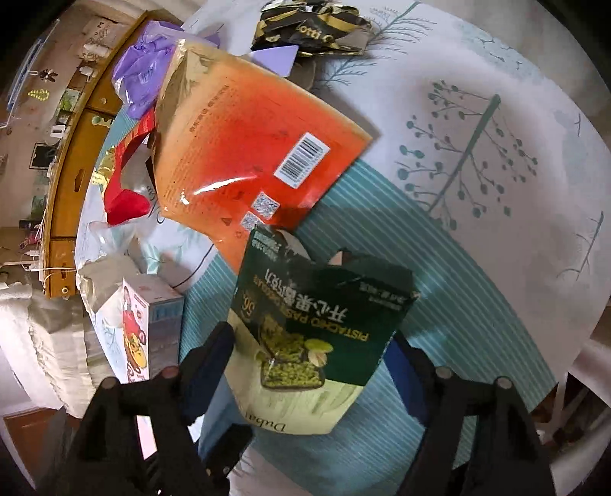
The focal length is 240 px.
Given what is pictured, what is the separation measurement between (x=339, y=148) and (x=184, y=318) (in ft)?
0.583

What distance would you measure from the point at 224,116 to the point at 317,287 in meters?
0.108

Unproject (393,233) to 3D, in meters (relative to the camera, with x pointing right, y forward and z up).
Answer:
(0.046, 0.117, 0.015)

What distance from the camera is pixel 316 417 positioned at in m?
0.094

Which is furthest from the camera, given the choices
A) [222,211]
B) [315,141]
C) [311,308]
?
[222,211]

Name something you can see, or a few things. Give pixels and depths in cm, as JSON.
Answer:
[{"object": "green pistachio pouch", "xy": [320, 328], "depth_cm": 8.2}]

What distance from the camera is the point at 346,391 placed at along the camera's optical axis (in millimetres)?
92

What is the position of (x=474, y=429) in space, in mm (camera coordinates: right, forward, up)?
(114, 96, -114)

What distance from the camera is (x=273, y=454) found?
0.505ft

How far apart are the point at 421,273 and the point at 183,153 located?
0.509 feet

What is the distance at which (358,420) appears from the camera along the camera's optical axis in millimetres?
127

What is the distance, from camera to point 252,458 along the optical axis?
0.537 feet

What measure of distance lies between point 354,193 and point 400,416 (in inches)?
5.53

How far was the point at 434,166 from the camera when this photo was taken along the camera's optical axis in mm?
106

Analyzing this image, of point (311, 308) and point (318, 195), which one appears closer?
point (311, 308)

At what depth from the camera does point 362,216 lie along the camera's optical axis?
0.123 metres

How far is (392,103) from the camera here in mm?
111
